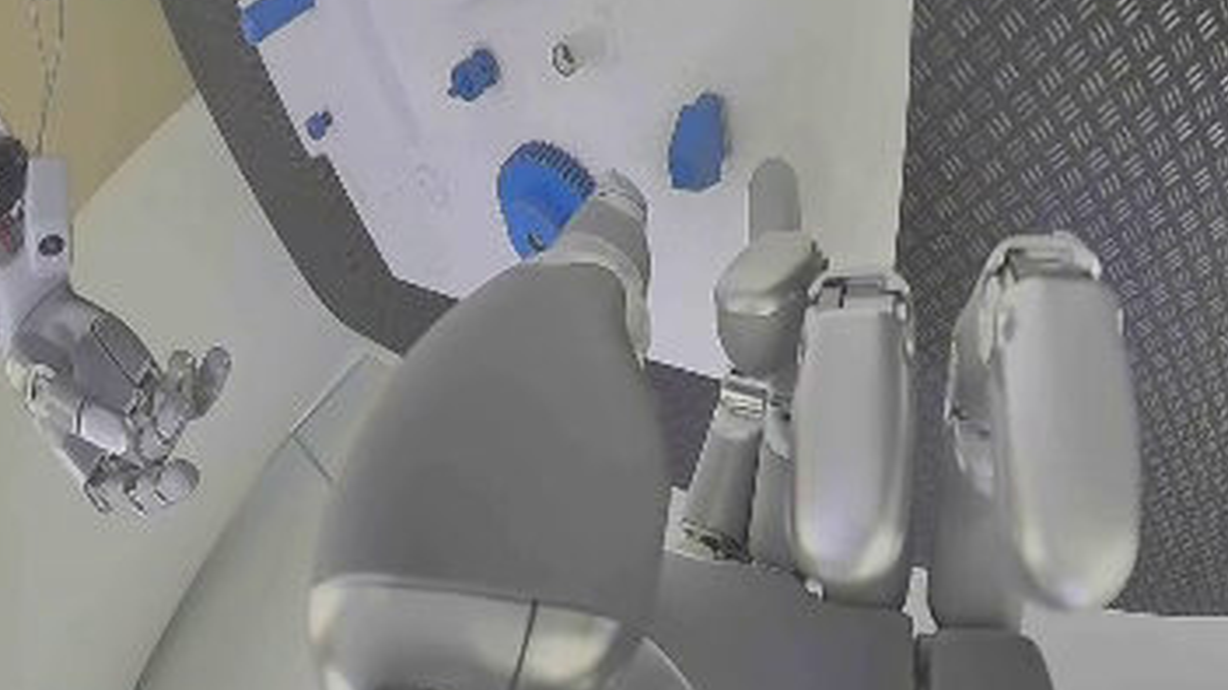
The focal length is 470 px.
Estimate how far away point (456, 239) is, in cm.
27.2
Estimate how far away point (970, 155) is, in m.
0.123
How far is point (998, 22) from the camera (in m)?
0.100
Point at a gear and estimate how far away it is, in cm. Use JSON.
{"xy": [540, 190], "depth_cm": 19.0}
